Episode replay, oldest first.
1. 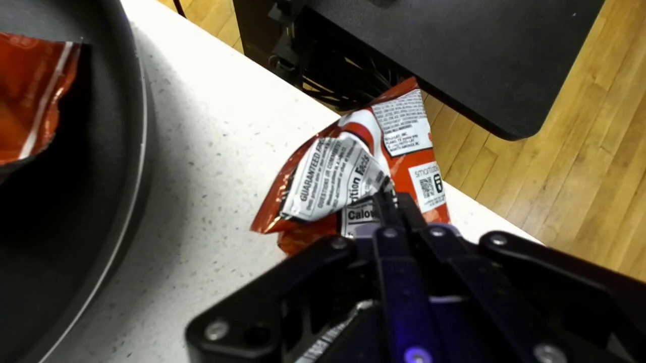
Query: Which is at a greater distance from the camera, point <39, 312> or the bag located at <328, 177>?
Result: Point <39, 312>, by depth.
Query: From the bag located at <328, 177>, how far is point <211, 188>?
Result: About 8.5 centimetres apart.
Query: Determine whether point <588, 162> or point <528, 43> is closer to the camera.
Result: Should be point <528, 43>.
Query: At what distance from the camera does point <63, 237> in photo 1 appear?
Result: Point <63, 237> in photo 1 sits about 19.8 centimetres away.
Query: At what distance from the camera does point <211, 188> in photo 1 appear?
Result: About 21.5 centimetres.
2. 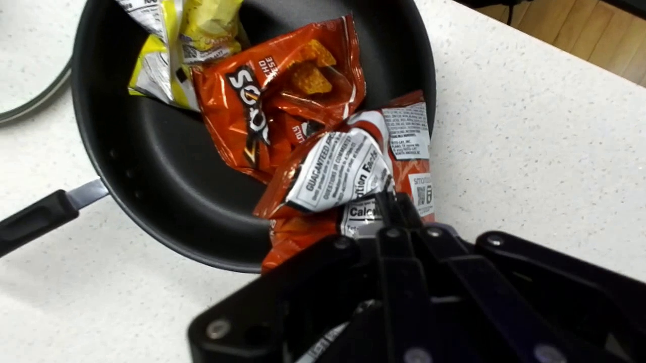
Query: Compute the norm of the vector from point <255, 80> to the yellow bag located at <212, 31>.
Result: Roughly 4.5 centimetres.
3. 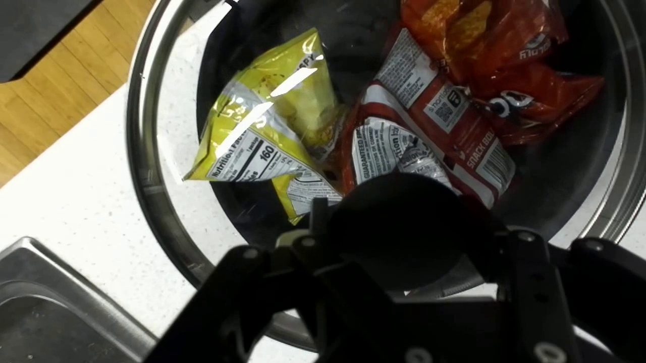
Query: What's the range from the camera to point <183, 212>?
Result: Close to 33.4 centimetres.
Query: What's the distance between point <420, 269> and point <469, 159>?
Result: That's roughly 12.3 centimetres.
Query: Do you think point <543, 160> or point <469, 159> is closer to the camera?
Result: Point <469, 159> is the nearer one.
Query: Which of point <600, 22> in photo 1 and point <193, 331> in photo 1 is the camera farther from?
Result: The farther one is point <600, 22> in photo 1.
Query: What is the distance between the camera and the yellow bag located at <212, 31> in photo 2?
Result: Estimated at 26.5 centimetres.
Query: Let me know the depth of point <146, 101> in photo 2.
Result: It's 33.7 centimetres away.
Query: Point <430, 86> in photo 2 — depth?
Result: Roughly 27.0 centimetres.
